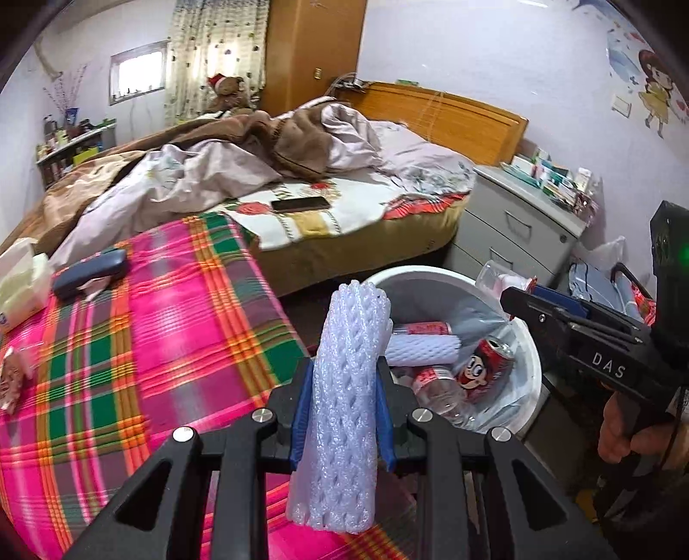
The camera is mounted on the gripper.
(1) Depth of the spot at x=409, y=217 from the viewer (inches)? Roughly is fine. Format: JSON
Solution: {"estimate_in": 29}
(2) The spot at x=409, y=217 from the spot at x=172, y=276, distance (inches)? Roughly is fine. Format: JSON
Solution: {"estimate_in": 26}
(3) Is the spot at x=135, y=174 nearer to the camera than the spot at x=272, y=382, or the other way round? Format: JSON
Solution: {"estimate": "spot at x=272, y=382"}
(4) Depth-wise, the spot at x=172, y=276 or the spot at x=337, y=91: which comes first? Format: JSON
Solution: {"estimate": "spot at x=172, y=276"}
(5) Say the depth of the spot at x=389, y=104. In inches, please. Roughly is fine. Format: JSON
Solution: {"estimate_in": 50}
